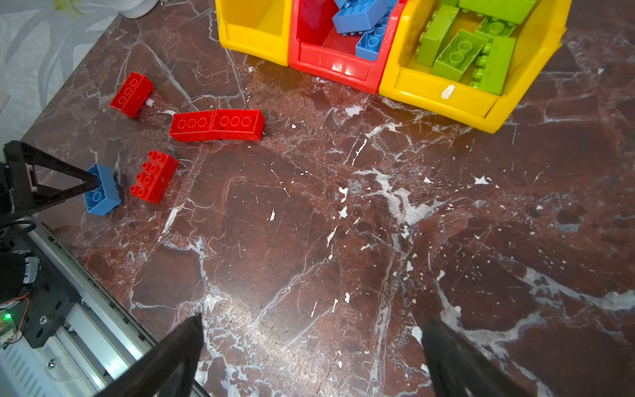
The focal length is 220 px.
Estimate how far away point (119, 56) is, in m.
0.420
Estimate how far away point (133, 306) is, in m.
0.274
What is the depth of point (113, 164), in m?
0.346
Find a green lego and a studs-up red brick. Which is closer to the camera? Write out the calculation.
Green lego: at (492, 64), depth ≈ 22.3 cm
Studs-up red brick: at (159, 167), depth ≈ 29.9 cm
Depths: 22.3 < 29.9
Closer: green lego
